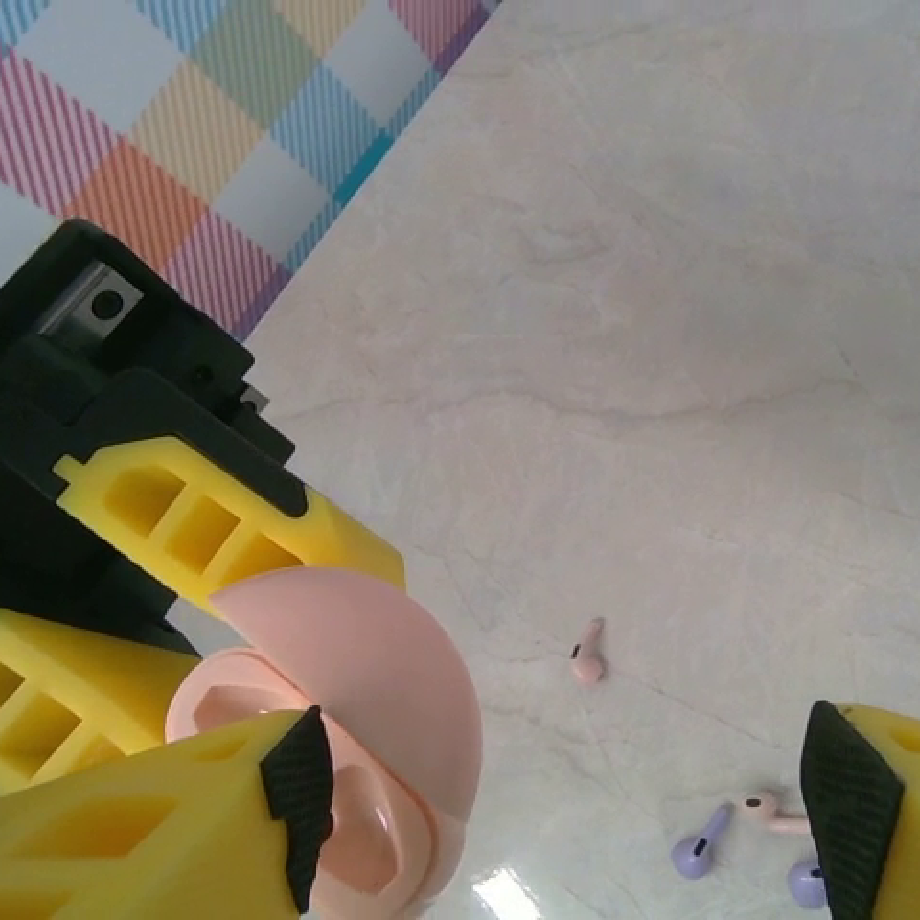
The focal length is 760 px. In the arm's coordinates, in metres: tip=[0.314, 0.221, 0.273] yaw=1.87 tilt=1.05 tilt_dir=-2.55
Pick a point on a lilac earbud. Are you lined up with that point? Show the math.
Lilac earbud: pixel (696, 851)
Going straight down, the gripper lands at: (866, 847)
Offset right in the image ≈ -0.067 m
Offset up in the image ≈ 0.001 m
Image right, in the arm's axes = (cos(yaw), sin(yaw)) = (cos(1.87), sin(1.87)) = (-0.295, 0.956)
Image up, in the arm's axes = (-sin(yaw), cos(yaw)) = (-0.956, -0.295)
Move = offset right × image right + offset up × image up = -0.067 × (-0.295, 0.956) + 0.001 × (-0.956, -0.295) = (0.019, -0.064) m
New position = tip + move = (0.314, 0.221) + (0.019, -0.064) = (0.333, 0.157) m
Distance to move = √(0.019² + (-0.064)²) = 0.067 m
Lined up (within 0.02 m)? 0.067 ≥ 0.02, so no
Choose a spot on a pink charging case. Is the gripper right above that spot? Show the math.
Pink charging case: pixel (342, 641)
Going straight down, the gripper lands at: (866, 847)
Offset right in the image ≈ -0.029 m
Offset up in the image ≈ 0.015 m
Image right, in the arm's axes = (cos(yaw), sin(yaw)) = (cos(1.87), sin(1.87)) = (-0.295, 0.956)
Image up, in the arm's axes = (-sin(yaw), cos(yaw)) = (-0.956, -0.295)
Move = offset right × image right + offset up × image up = -0.029 × (-0.295, 0.956) + 0.015 × (-0.956, -0.295) = (-0.006, -0.032) m
New position = tip + move = (0.314, 0.221) + (-0.006, -0.032) = (0.308, 0.189) m
Distance to move = √((-0.006)² + (-0.032)²) = 0.033 m
Lined up (within 0.02 m)? 0.033 ≥ 0.02, so no
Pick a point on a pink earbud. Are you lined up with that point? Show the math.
Pink earbud: pixel (585, 660)
Going straight down, the gripper lands at: (866, 847)
Offset right in the image ≈ -0.116 m
Offset up in the image ≈ 0.089 m
Image right, in the arm's axes = (cos(yaw), sin(yaw)) = (cos(1.87), sin(1.87)) = (-0.295, 0.956)
Image up, in the arm's axes = (-sin(yaw), cos(yaw)) = (-0.956, -0.295)
Move = offset right × image right + offset up × image up = -0.116 × (-0.295, 0.956) + 0.089 × (-0.956, -0.295) = (-0.051, -0.137) m
New position = tip + move = (0.314, 0.221) + (-0.051, -0.137) = (0.263, 0.084) m
Distance to move = √((-0.051)² + (-0.137)²) = 0.146 m
Lined up (within 0.02 m)? 0.146 ≥ 0.02, so no
